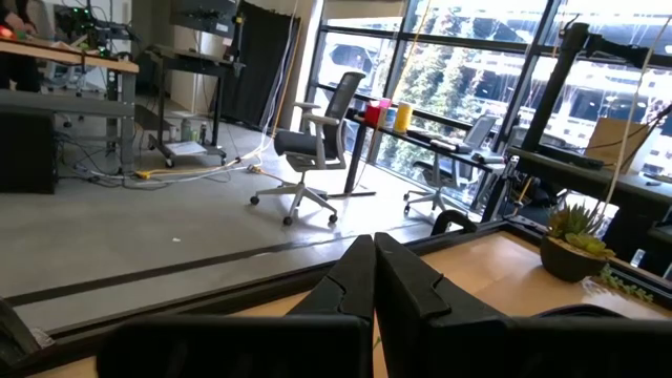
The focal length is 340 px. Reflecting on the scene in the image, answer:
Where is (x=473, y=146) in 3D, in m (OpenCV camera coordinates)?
(1.161, -0.400, 2.939)

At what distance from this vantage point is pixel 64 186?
2.141m

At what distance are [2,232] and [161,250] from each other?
0.711 metres

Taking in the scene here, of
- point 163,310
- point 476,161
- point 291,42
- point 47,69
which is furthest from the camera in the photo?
point 291,42

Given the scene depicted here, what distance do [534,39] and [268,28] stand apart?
2865 millimetres

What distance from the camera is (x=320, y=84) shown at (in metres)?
4.626

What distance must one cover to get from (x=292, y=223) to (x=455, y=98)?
2174mm

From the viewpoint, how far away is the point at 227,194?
256.8 centimetres

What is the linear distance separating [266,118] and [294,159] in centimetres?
211.2

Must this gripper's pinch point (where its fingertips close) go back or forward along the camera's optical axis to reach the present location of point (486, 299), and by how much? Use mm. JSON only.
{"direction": "forward", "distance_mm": 352}

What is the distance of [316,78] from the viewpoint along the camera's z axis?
185.26 inches

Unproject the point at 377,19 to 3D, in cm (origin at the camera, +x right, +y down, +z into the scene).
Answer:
(44.5, -201.2, 392.6)

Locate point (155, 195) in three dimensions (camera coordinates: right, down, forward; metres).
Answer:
(-1.242, 0.022, 2.289)

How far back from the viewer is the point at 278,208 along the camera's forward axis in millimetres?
2545

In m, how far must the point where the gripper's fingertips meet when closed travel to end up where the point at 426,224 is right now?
2.926

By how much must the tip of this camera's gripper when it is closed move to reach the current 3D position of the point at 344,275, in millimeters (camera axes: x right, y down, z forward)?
(-9, -1, -35)

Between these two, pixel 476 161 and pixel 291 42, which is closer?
pixel 476 161

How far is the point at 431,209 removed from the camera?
3.295 meters

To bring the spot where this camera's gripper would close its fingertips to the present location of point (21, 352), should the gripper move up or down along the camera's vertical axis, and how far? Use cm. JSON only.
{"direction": "down", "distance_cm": 9.2}

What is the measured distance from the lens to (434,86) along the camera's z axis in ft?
11.698

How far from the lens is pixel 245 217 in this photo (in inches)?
89.51

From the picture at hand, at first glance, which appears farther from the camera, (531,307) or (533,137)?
(533,137)

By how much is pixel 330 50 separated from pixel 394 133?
2.729m

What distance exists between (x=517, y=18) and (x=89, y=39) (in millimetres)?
3427

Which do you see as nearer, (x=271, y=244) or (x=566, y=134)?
(x=271, y=244)

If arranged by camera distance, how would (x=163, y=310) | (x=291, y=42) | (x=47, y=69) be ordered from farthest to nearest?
(x=291, y=42)
(x=47, y=69)
(x=163, y=310)

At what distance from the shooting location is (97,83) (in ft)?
8.459
